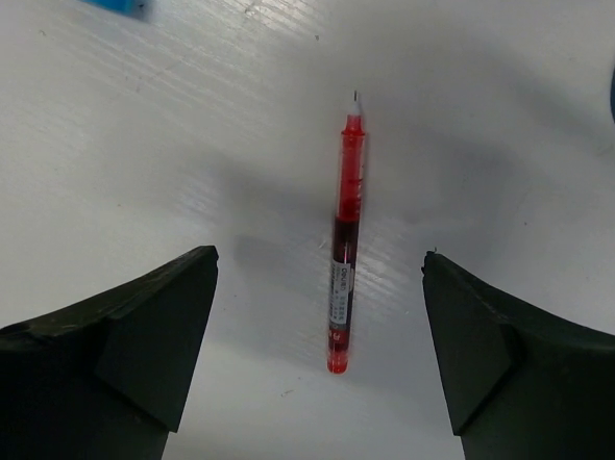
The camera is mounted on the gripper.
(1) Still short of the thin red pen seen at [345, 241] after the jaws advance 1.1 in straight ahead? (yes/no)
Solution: no
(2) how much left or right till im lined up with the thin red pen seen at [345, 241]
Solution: 11 mm to the right
